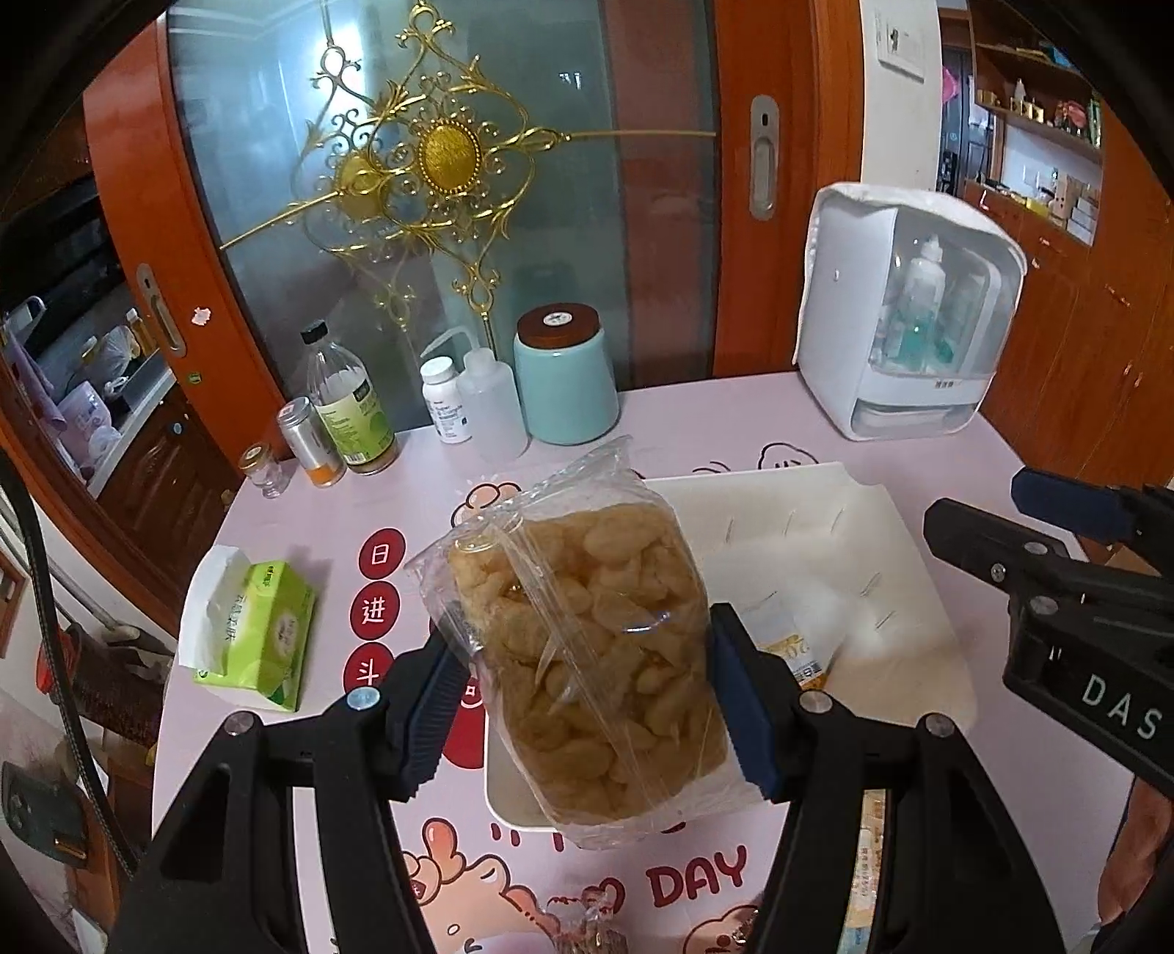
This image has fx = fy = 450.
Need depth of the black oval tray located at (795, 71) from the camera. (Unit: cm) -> No black oval tray in view, so I can't say.
what is distance of the white tray located at (902, 586) to the camera
(Unit: cm) -> About 28.7 centimetres.
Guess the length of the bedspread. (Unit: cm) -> I can't find the bedspread in this picture.
Where in the image can you see a white storage box? -> (910, 315)
Give the pixel coordinates of a green tissue pack. -> (257, 631)
